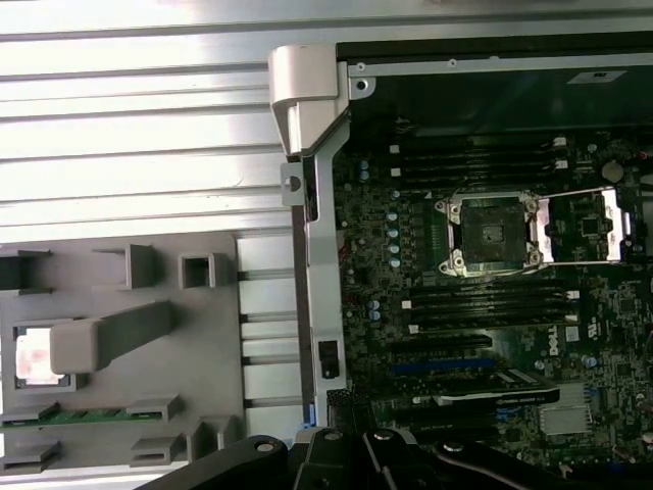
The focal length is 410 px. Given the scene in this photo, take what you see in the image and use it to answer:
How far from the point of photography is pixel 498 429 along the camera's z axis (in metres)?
0.359

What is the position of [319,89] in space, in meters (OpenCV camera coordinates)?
(-0.002, -0.085, 0.214)

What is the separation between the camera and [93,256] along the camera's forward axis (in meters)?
0.373

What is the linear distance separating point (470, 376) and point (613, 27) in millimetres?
372

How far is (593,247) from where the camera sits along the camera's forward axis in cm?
36.8

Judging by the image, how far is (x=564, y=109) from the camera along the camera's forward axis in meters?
0.315

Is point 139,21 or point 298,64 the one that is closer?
point 298,64

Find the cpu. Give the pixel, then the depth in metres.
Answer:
[37,357], 0.353 metres

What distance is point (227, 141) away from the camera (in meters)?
0.384

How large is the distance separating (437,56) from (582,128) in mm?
230

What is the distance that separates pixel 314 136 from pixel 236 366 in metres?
0.242

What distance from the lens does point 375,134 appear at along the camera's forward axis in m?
0.353

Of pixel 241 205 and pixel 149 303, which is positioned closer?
pixel 149 303

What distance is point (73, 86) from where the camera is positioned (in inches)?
15.10

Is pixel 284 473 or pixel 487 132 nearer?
pixel 284 473

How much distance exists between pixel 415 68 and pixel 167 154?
0.849 ft

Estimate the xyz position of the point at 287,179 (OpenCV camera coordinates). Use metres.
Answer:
(-0.021, -0.040, 0.230)

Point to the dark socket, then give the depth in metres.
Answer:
[489, 235], 0.363 metres

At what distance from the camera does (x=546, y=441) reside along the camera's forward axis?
1.186 ft
